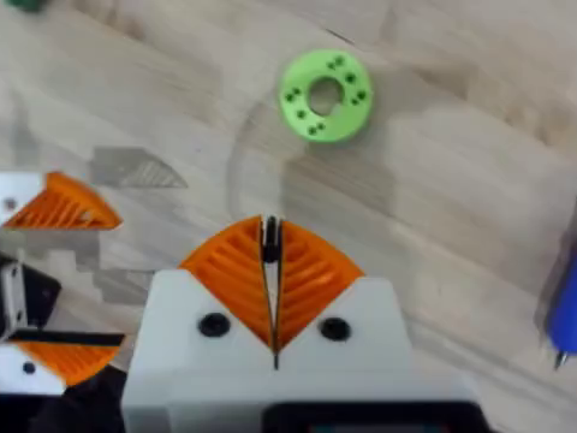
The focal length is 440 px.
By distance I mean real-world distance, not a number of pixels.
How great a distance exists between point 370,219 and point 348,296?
0.335 m

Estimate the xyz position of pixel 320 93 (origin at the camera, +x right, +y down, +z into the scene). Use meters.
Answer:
(0.032, -0.124, 0.443)

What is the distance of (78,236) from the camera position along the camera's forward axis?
0.485 metres

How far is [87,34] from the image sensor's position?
17.01 inches

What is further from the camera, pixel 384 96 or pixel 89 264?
pixel 89 264

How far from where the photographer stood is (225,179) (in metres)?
0.467

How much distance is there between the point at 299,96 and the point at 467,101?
168 mm

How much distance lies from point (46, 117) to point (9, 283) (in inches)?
7.91

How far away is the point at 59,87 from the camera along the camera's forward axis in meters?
0.445

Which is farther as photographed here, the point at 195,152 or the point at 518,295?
the point at 518,295

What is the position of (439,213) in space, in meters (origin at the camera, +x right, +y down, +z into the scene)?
(0.159, -0.003, 0.475)

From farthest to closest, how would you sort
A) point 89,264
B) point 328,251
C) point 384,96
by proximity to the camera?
point 89,264, point 384,96, point 328,251

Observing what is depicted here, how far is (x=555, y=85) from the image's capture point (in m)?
0.444

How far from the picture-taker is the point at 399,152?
1.508 feet

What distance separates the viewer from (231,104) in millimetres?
448

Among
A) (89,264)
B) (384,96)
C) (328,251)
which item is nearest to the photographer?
(328,251)

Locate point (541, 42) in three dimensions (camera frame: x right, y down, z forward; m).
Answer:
(0.243, -0.168, 0.434)

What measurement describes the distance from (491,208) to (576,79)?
0.146 meters

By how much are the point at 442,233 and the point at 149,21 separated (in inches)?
14.75

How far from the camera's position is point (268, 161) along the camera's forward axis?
46.2 centimetres

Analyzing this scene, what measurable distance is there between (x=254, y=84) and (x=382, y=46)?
0.432 feet

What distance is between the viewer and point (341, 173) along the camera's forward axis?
465 millimetres

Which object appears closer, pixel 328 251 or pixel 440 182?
pixel 328 251
